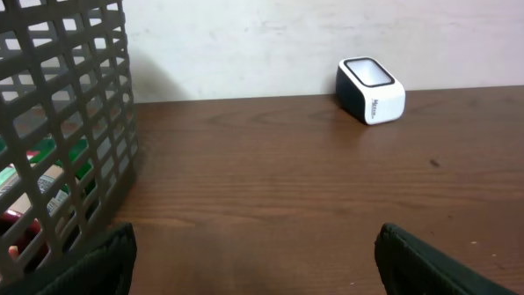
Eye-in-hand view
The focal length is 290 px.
Question for the scene: gripper goes 7 inches ahead in its facing direction — is the basket seen at (58,110) still beyond it?
no
Gripper needs to go left or right to reach the basket seen at (58,110)?
left
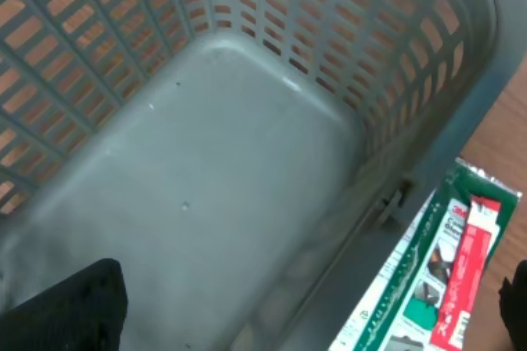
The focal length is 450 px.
Question for the scene: gripper goes 3.5 inches ahead in its facing direction — is the basket seen at (475,2) still beyond it?
yes
Gripper needs to go left or right to reach the basket seen at (475,2)?
right
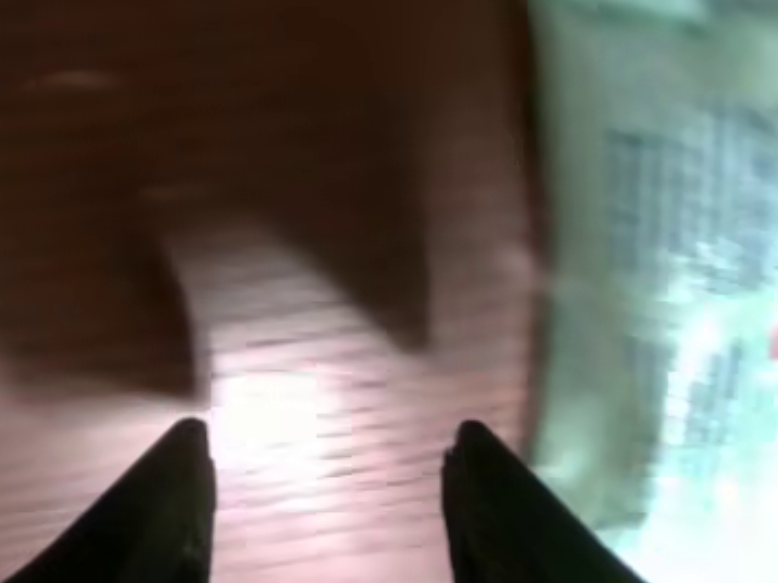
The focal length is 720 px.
Gripper needs to go left or right to reach the packet seen at (754,249)?
right
